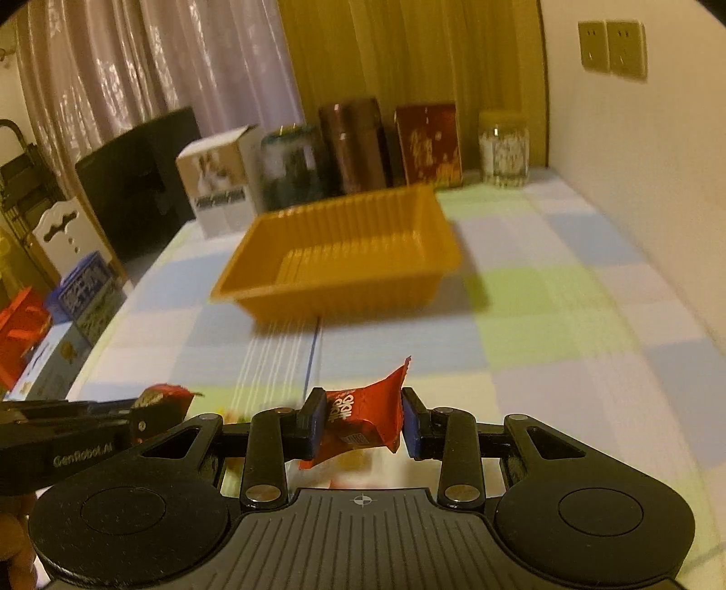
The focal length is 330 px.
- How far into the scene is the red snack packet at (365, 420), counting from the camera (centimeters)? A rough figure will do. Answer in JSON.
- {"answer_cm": 13}
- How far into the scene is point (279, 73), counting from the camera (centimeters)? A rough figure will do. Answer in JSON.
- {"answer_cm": 114}
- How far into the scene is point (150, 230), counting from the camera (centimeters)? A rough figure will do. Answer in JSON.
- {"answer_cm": 82}
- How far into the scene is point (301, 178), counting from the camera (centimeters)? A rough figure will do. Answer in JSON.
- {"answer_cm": 56}
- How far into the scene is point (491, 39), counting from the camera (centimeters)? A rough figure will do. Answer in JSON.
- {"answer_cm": 46}
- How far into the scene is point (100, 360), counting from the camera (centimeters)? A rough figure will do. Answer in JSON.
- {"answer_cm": 40}
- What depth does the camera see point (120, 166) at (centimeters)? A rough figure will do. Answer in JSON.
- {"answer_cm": 68}
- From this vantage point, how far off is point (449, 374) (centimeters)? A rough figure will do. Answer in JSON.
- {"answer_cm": 30}
